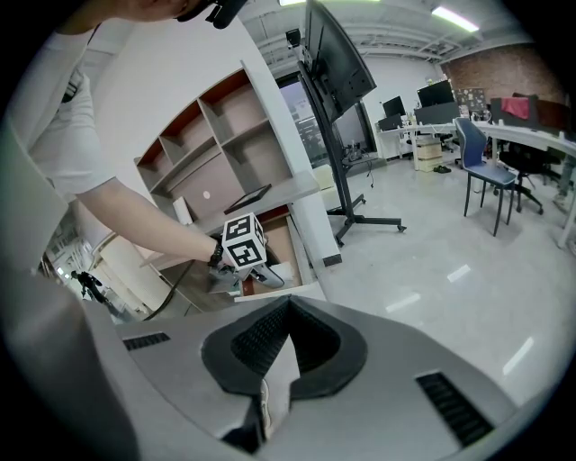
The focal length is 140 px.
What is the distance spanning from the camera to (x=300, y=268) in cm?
33.0

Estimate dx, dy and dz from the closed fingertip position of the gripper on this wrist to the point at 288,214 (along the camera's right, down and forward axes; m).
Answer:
(0.002, -0.092, 0.278)

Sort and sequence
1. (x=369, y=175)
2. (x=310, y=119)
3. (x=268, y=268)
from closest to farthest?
(x=268, y=268) < (x=369, y=175) < (x=310, y=119)

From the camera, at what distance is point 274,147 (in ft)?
2.049

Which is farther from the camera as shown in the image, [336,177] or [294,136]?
[336,177]

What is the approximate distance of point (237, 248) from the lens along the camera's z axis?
0.232 metres

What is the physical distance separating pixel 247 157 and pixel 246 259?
2.009 feet

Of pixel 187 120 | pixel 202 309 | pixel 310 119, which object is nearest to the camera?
pixel 187 120

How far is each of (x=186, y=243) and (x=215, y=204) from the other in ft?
2.223

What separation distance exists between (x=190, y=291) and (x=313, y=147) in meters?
3.480

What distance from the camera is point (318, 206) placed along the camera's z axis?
0.789 meters

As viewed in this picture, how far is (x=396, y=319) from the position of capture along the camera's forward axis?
0.510m

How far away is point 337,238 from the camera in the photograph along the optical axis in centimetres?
110.6

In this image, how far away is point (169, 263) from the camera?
1.687ft

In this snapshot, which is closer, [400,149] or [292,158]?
[292,158]

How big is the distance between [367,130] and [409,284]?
3.505 m

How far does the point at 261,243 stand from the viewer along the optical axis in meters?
0.260

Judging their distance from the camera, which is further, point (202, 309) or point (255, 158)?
point (202, 309)

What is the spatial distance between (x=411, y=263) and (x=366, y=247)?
35.4 centimetres

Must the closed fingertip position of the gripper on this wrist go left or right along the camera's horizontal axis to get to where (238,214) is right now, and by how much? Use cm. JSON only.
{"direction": "left", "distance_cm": 14.3}

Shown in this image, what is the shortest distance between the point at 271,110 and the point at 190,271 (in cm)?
106.0

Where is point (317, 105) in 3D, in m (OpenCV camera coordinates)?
(0.196, -0.891, 0.774)

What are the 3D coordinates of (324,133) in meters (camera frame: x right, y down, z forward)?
(0.306, -0.846, 1.046)

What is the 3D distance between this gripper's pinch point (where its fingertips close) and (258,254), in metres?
0.147

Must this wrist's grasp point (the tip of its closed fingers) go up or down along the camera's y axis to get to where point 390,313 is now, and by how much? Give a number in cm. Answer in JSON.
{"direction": "down", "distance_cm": 40.0}

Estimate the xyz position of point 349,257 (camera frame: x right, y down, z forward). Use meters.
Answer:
(0.456, 0.222, 0.975)

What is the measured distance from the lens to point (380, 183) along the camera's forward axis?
74.37 inches
